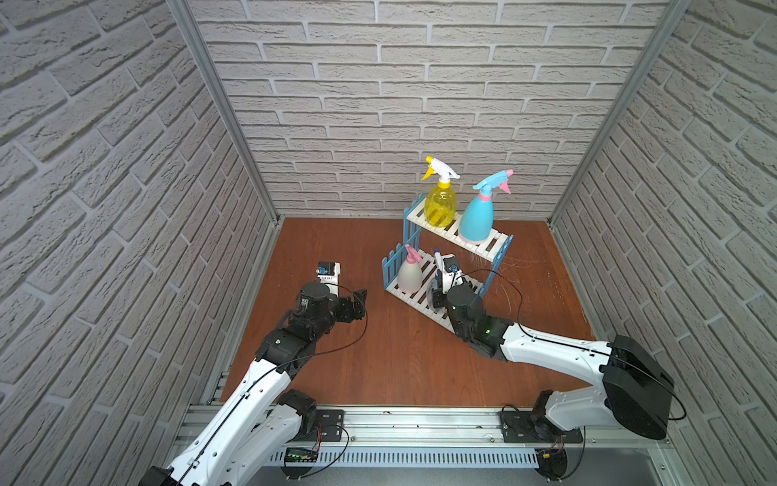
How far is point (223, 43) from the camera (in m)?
0.78
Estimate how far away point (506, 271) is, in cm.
106.9
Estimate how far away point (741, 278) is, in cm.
57.2
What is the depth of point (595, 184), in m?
1.02
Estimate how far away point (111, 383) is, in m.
0.56
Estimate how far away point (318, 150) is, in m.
1.03
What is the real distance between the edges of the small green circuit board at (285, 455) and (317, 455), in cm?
8.7
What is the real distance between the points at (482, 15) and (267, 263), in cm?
102.3
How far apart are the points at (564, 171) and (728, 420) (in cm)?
80.1
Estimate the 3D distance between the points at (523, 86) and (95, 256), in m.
1.08
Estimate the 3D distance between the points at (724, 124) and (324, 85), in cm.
95.1
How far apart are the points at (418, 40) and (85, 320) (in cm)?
93.4
